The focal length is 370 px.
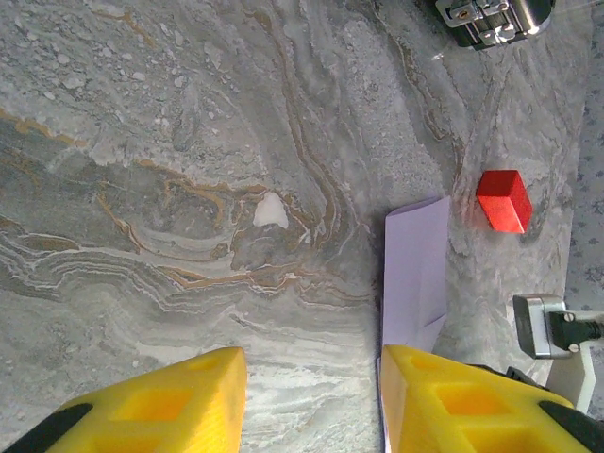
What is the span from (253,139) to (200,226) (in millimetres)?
49

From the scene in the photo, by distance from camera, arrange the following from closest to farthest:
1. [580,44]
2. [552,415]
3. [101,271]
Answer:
[552,415] → [101,271] → [580,44]

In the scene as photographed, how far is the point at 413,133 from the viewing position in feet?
0.873

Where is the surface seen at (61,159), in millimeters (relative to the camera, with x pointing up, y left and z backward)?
(23, 84, -126)

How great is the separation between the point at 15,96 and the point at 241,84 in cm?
8.6

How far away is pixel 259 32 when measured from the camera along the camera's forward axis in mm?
174

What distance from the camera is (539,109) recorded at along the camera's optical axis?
17.16 inches

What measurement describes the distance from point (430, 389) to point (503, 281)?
0.389 meters

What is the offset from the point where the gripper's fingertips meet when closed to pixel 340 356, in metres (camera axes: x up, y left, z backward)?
(-0.046, -0.020, -0.138)

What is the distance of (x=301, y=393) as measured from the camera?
21.2 cm

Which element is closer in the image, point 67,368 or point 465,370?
point 465,370

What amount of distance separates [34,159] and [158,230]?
0.157 feet

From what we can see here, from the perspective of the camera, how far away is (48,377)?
12.9 centimetres

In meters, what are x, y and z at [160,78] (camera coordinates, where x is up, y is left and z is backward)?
(0.059, 0.058, -0.146)

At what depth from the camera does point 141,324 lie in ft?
0.487

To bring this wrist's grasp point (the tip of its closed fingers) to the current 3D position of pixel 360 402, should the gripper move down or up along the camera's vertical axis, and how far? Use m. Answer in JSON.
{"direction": "down", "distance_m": 0.083}

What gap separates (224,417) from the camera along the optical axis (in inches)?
2.86

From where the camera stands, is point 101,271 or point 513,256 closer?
point 101,271

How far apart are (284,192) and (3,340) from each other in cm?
12.6

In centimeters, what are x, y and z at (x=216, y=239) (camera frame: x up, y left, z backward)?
(-0.6, 4.1, -16.8)

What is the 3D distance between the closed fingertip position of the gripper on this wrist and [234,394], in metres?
0.021

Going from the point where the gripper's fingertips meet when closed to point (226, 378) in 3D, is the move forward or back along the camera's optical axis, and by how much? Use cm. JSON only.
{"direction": "back", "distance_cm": 1.8}

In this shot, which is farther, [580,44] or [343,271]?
[580,44]

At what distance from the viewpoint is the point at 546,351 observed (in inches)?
9.58

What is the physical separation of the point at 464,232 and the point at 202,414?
0.315 metres

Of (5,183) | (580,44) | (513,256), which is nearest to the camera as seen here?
(5,183)

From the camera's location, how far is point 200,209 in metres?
0.162
